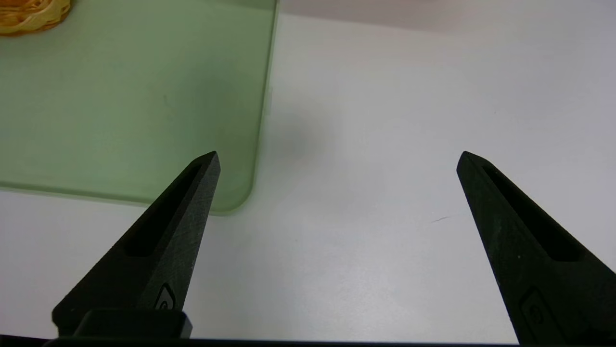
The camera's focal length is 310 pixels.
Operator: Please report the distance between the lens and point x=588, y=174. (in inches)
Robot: 13 inches.
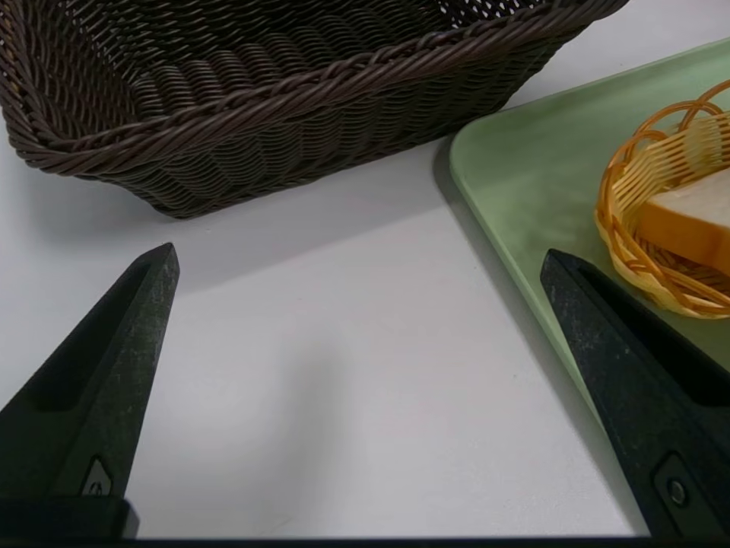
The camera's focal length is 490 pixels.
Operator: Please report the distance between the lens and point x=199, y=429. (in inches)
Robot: 9 inches.
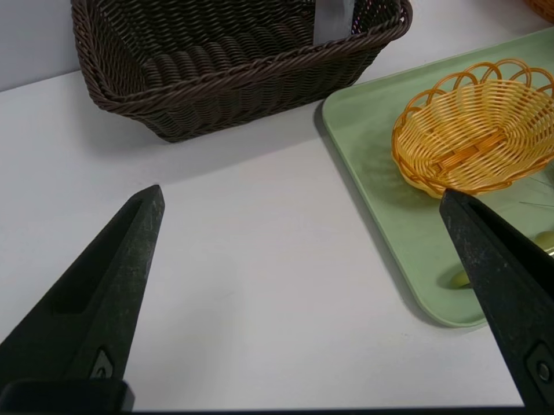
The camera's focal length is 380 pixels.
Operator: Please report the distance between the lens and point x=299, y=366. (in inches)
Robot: 12 inches.
